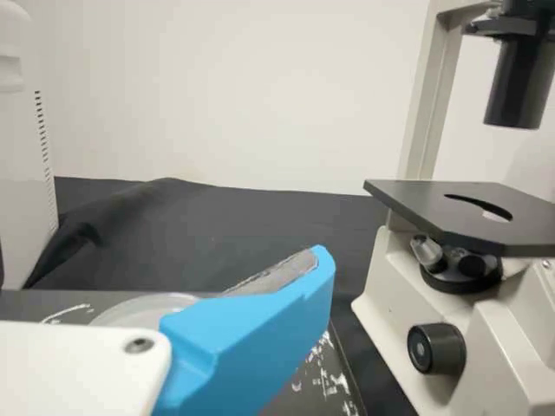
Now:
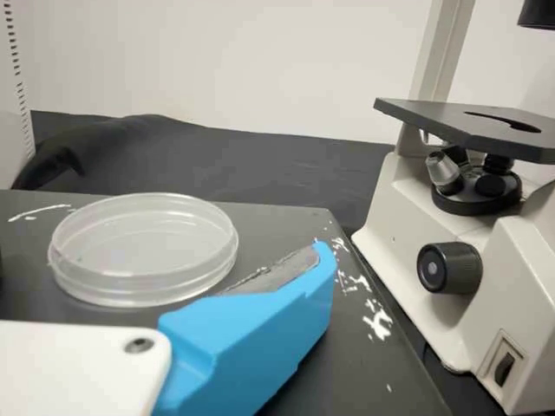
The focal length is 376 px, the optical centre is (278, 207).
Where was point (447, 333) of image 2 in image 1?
[440, 410]
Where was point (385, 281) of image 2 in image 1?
[383, 354]
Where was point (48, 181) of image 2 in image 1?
[70, 256]
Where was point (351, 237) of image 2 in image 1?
[351, 304]
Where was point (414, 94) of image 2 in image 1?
[402, 172]
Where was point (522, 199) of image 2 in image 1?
[503, 277]
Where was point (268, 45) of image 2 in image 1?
[274, 112]
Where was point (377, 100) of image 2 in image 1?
[366, 182]
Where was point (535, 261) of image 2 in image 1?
[509, 348]
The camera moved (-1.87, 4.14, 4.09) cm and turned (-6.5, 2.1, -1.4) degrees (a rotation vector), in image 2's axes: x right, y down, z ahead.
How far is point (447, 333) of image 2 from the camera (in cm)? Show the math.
In image 1: (440, 410)
Lens distortion: small
With the camera's turn undone = (440, 410) rotated by (6.5, -2.1, 1.4) degrees = (412, 359)
Disparity in x = 412 - 447 = -35 px
Pixels from centre = 412 - 278 = 134 px
Depth = (focal length * move right - pixels from centre * move ahead) / disparity = (376 * (-1.87) - 134 * 4.09) / (-35) = (-703.12 - 548.06) / (-35) = -1251.18 / (-35) = 35.7 cm
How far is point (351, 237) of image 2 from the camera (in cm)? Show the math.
In image 1: (351, 304)
Lens distortion: small
With the camera's turn undone = (351, 304) rotated by (6.5, -2.1, 1.4) degrees = (334, 261)
Disparity in y = 261 - 237 = 24 px
Pixels from centre = 261 - 207 = 54 px
Depth = (focal length * move down - pixels from centre * move ahead) / disparity = (376 * 4.14 - 54 * 4.09) / 24 = (1556.64 - 220.86) / 24 = 1335.78 / 24 = 55.7 cm
